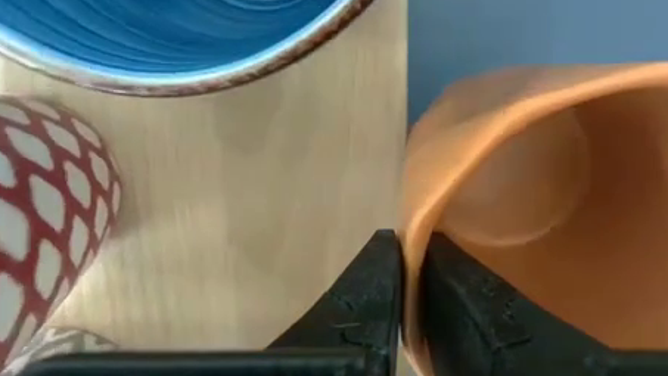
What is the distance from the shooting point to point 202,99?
0.571ft

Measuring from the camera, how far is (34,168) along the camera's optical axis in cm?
12.8

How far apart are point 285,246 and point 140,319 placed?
0.230 ft

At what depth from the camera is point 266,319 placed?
0.202 meters

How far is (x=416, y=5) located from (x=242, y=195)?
0.105 meters

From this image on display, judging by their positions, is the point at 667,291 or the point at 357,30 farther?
the point at 357,30

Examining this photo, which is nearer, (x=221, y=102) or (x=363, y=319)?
(x=363, y=319)

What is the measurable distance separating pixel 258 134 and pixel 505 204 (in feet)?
0.304

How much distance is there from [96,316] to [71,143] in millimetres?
88

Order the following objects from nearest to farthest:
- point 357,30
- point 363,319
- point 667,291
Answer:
point 363,319
point 667,291
point 357,30

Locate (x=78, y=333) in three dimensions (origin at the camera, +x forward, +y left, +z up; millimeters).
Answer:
(204, 104, -60)

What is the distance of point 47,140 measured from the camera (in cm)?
14.1

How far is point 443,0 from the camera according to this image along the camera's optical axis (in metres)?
0.194

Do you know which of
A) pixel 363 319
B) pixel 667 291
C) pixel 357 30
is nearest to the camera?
pixel 363 319

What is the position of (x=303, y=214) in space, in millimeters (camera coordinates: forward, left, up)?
(186, 12, -10)

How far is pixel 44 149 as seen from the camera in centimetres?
13.7

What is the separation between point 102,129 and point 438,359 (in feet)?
0.495

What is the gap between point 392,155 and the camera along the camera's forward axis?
0.176m

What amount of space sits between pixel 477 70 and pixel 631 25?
0.224ft

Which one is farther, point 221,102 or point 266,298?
point 266,298

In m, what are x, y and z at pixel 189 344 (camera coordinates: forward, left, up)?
(0.208, 0.060, -0.066)

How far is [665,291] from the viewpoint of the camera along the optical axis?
0.125 meters

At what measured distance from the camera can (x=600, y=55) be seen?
0.647 feet
